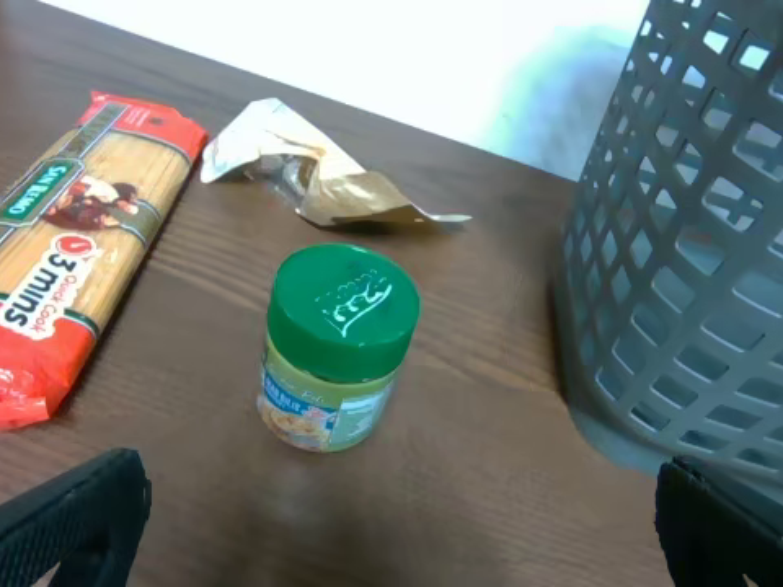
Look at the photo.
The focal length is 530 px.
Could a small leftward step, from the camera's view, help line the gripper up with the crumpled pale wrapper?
yes
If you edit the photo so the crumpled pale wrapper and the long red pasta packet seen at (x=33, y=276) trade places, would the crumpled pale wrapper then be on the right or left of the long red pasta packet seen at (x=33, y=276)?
left
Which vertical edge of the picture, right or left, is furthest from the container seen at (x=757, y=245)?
left
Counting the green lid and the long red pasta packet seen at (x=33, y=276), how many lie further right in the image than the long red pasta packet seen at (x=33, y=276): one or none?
one
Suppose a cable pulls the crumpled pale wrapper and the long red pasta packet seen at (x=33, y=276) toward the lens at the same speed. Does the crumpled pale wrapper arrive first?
no
